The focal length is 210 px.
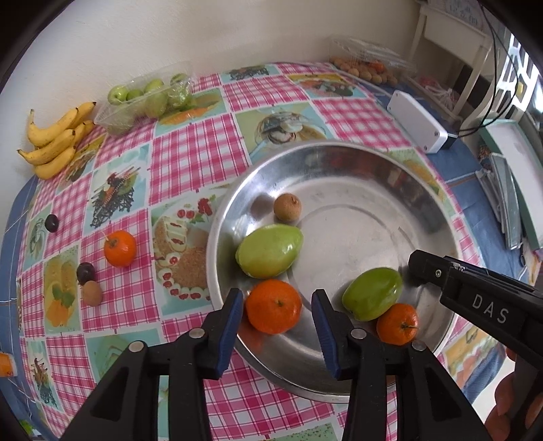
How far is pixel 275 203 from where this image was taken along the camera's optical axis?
0.606 feet

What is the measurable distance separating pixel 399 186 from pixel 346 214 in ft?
0.237

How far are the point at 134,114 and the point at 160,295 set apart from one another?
0.288m

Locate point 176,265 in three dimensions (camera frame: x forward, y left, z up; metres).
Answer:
(0.179, 0.093, -0.024)

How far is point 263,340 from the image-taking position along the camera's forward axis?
0.142m

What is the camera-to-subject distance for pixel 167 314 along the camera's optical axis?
161 mm

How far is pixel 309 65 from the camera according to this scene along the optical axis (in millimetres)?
331

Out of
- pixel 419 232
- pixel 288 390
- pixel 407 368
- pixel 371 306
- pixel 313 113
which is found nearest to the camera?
pixel 407 368

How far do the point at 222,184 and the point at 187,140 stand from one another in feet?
0.329

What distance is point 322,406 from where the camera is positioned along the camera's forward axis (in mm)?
130

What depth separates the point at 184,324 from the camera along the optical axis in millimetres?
159

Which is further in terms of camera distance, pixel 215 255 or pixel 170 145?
pixel 170 145

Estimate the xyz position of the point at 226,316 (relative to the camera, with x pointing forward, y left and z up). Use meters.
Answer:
(0.087, 0.022, -0.035)

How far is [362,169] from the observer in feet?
0.666

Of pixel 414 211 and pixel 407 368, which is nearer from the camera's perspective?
pixel 407 368

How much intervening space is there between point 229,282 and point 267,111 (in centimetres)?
24.2

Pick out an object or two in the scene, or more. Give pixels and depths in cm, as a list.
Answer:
- steel bowl (339, 159): 20.1 cm
- white box (419, 126): 22.8 cm
- brown longan (287, 208): 17.7 cm
- orange (273, 306): 13.4 cm

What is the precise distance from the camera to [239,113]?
257 mm
